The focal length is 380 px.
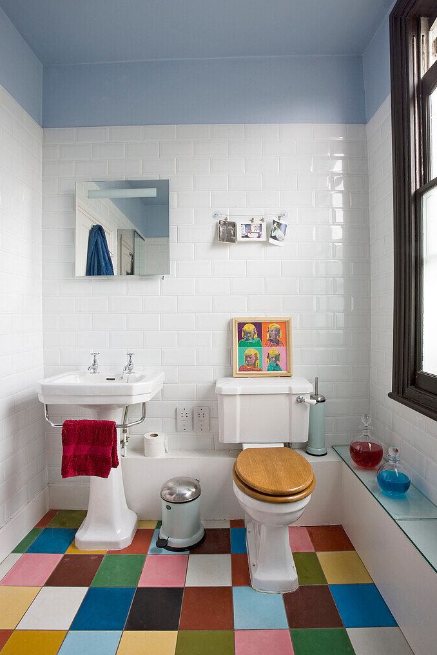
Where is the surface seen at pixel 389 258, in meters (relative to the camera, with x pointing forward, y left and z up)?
(2.04, -0.92, 0.37)

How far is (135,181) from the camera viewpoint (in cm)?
225

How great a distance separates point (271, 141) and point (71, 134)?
121cm

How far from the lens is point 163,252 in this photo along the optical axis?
225 cm

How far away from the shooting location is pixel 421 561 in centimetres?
134

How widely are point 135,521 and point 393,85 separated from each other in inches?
102

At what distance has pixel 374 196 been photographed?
2194mm

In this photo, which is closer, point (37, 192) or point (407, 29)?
point (407, 29)

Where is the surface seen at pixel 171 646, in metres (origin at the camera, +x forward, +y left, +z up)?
(1.39, 0.17, -1.14)

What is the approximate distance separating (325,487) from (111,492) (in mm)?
1171

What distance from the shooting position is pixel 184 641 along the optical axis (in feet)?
4.63

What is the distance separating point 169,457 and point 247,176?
5.66 feet

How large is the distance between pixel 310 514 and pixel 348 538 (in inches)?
8.6

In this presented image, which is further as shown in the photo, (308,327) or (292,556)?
(308,327)

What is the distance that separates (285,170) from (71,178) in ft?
4.27

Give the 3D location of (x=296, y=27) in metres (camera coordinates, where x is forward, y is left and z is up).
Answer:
(2.03, -0.43, 1.64)

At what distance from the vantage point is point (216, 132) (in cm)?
226

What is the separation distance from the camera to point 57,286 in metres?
2.30

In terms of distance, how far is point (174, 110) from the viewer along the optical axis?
227 cm

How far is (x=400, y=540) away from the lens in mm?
1482

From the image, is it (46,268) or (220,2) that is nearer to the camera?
(220,2)
